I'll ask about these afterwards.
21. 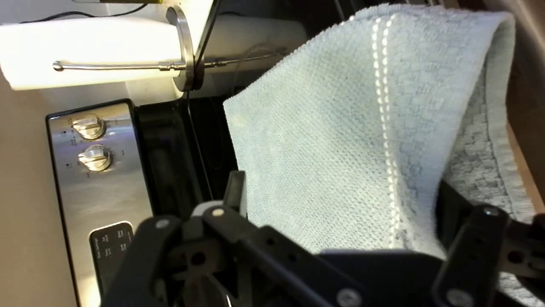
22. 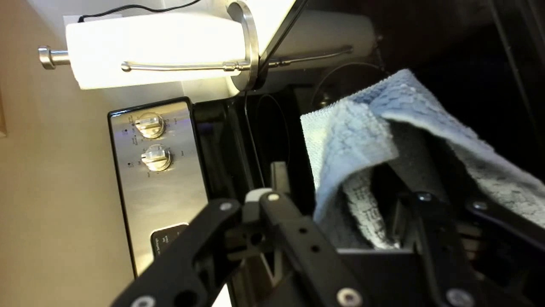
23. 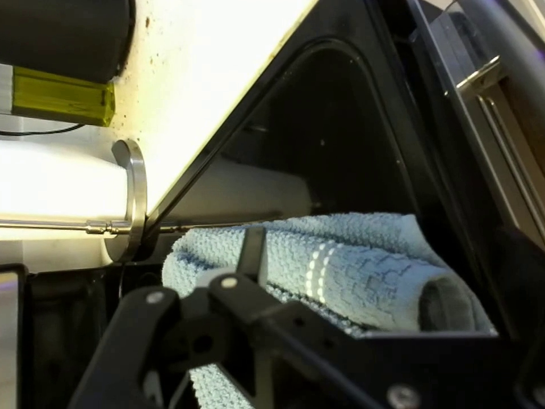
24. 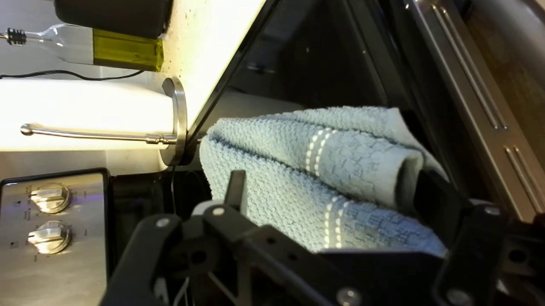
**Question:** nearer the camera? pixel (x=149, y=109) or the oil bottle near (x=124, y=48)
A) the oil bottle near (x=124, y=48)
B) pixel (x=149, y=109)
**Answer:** B) pixel (x=149, y=109)

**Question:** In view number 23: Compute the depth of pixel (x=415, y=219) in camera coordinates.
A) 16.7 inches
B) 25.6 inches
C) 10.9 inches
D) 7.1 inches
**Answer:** D) 7.1 inches

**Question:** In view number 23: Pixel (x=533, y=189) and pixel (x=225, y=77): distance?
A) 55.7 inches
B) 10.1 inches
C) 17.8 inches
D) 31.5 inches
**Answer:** B) 10.1 inches

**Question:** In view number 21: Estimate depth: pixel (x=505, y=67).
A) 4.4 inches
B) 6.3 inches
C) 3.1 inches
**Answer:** B) 6.3 inches

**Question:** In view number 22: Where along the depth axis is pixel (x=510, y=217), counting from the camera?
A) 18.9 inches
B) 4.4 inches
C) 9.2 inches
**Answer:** B) 4.4 inches

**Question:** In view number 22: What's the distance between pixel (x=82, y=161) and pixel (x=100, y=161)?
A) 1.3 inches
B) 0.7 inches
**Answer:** A) 1.3 inches

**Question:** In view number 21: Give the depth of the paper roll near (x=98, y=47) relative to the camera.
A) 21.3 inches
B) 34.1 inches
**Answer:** A) 21.3 inches

